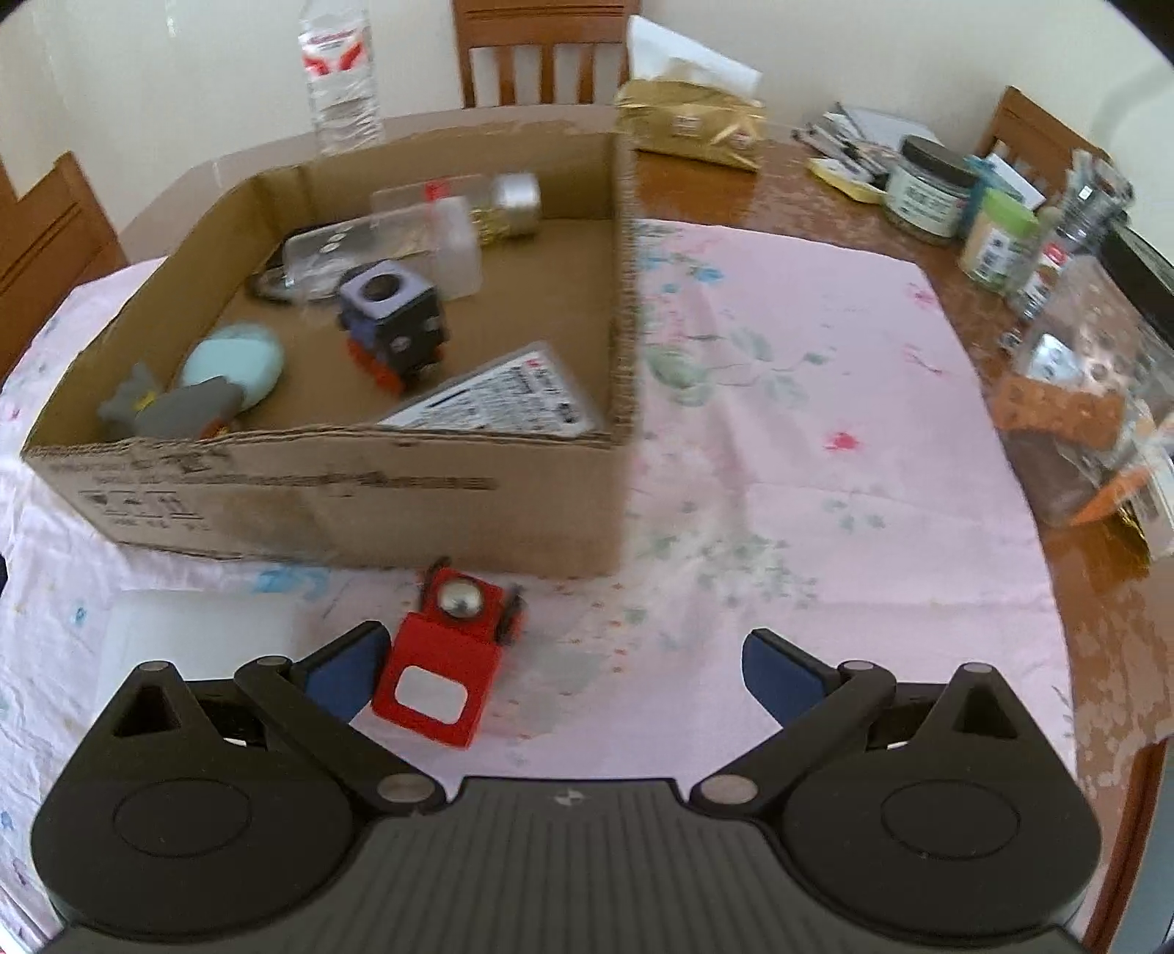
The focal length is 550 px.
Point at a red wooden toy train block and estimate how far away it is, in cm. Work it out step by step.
Location: (442, 664)
Edges: (398, 630), (496, 672)
Size in pixels = √((496 - 398)² + (672 - 630)²) = 107 px
Physical size ≈ 2.5 cm
Depth = focal length × physical size / size in pixels = 550 × 2.5 / 107 = 12.9 cm
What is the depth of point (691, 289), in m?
0.285
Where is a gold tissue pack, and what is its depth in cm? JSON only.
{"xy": [674, 117], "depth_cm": 36.5}
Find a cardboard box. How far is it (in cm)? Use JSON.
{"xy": [315, 485], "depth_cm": 14.5}
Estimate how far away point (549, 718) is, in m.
0.168
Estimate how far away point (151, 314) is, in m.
0.211
